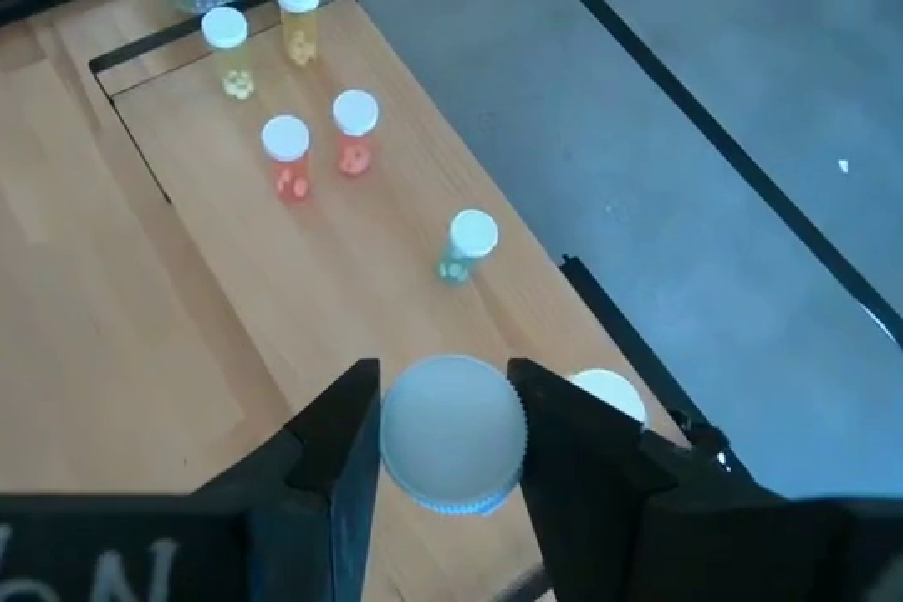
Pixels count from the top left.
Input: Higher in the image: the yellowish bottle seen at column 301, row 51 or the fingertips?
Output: The yellowish bottle seen at column 301, row 51 is higher in the image.
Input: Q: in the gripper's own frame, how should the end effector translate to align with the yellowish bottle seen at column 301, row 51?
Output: I'd say 7 centimeters to the left and 9 centimeters up.
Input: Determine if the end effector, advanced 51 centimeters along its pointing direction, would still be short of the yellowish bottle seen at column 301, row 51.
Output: No.
